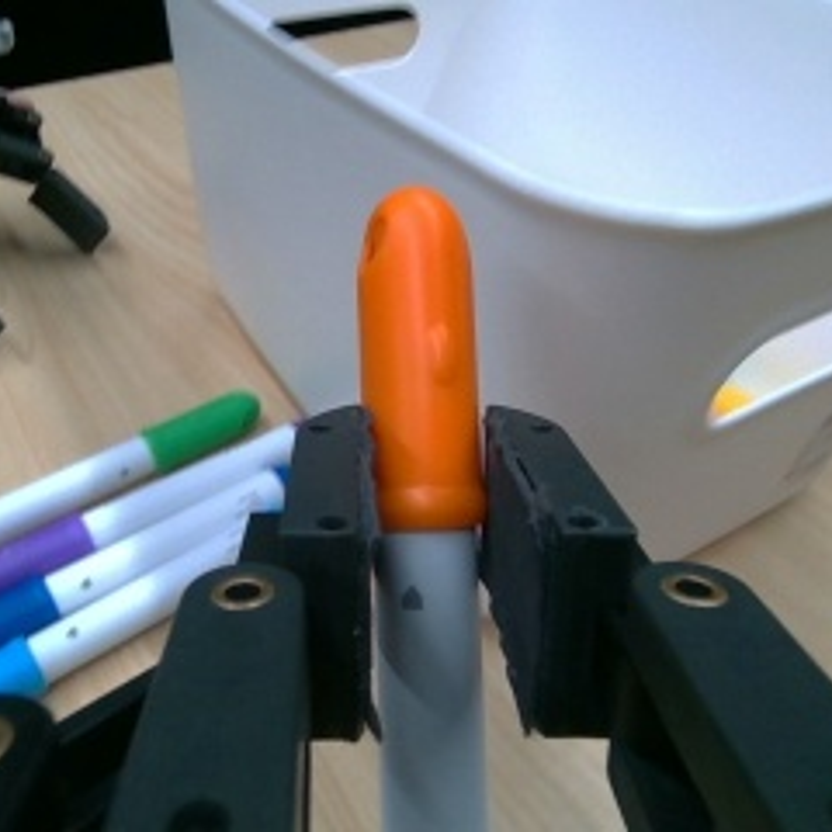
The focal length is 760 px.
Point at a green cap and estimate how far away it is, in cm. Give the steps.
Position in the image: (220, 424)
Opposite edges: (150, 452), (258, 406)
Size in pixels = sqrt((258 - 150)**2 + (452 - 406)**2) = 117 px
True size ~ 4.4 cm
Distance = focal length * true size / size in pixels = 760 * 4.4 / 117 = 28.6 cm
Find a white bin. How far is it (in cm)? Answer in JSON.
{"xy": [733, 175], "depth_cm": 29.0}
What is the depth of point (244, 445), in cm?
27.2
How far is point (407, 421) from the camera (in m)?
0.100
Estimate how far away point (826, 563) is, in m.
0.258
